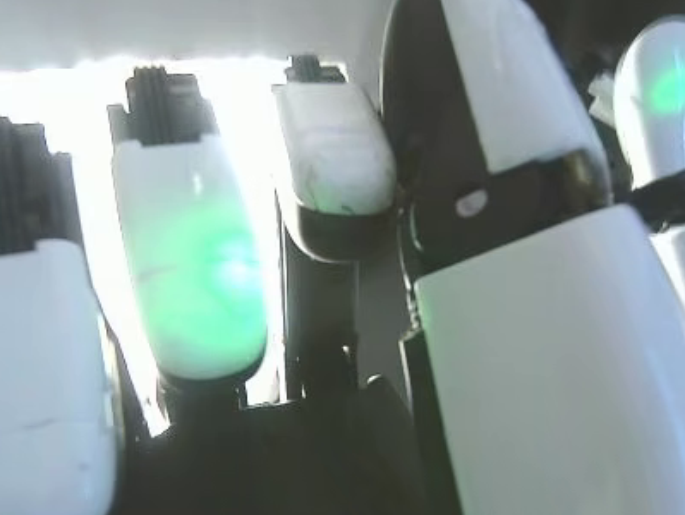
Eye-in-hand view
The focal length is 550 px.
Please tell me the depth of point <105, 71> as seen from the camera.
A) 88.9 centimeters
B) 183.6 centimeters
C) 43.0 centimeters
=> C)
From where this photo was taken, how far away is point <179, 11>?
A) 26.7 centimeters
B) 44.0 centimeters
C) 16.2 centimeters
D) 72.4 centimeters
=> B)
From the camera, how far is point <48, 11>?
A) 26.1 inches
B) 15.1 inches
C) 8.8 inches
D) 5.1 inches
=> B)
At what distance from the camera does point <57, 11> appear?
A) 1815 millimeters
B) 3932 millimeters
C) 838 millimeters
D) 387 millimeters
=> D)
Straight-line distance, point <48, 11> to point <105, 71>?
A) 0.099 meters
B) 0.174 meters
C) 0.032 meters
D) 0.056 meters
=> D)
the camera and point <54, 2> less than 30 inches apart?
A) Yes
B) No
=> A)
